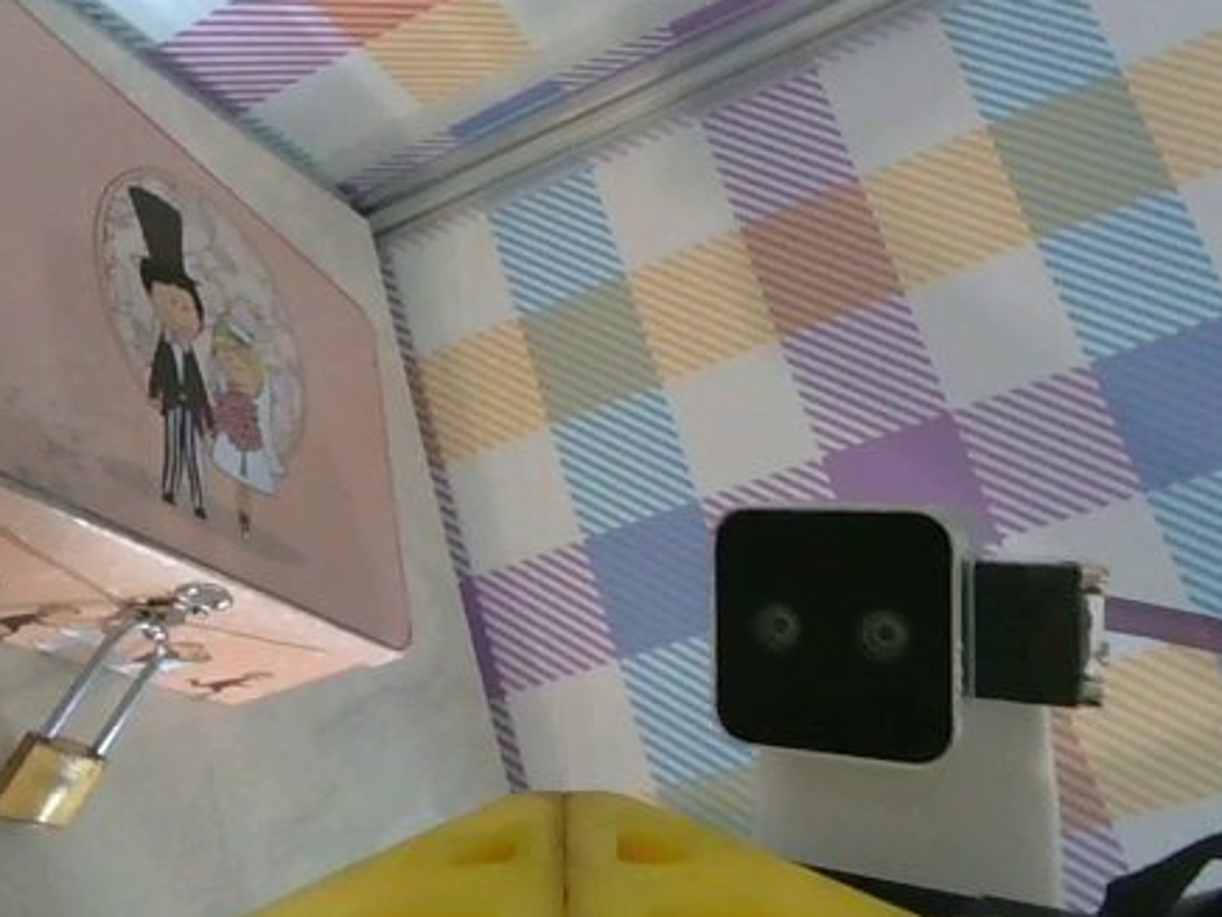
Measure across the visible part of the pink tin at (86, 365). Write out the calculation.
Physical size ≈ 19.0 cm
Endpoints: (11, 641), (153, 125)
Apparent size = sqrt((153 - 11)^2 + (641 - 125)^2) = 535 px
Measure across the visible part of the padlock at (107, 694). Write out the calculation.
Physical size ≈ 9.0 cm
Endpoints: (16, 820), (188, 585)
Apparent size = sqrt((188 - 16)^2 + (820 - 585)^2) = 291 px
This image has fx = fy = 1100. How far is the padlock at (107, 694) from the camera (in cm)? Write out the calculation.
Distance from the camera = focal length * physical size / apparent size = 1100 * 9.0 / 291 = 34.0 cm
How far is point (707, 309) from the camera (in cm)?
78.3
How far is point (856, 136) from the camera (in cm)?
76.7
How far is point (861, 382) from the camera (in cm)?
73.9
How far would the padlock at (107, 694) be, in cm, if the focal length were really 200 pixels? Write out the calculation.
Distance from the camera = focal length * physical size / apparent size = 200 * 9.0 / 291 = 6.2 cm
